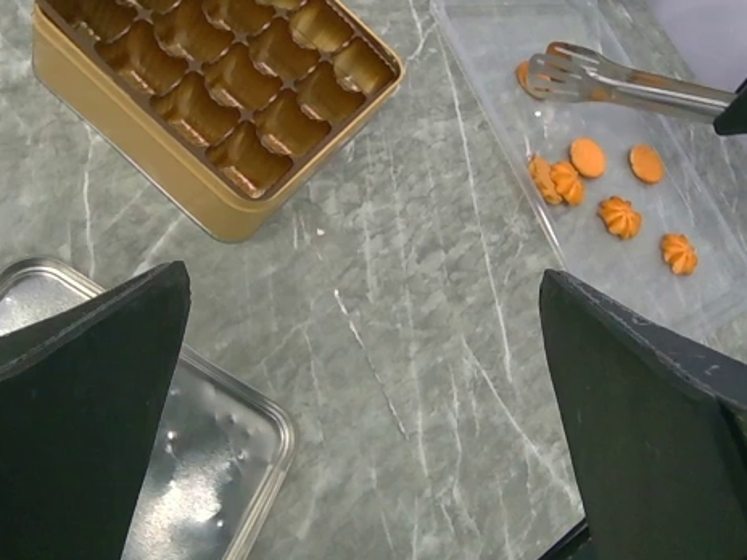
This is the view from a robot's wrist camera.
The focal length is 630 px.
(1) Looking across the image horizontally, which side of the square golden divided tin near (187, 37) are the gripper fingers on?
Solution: right
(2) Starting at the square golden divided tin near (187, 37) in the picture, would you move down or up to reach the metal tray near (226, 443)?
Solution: down
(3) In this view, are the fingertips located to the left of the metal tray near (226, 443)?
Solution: no
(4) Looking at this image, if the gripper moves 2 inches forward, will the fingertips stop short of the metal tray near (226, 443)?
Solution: no
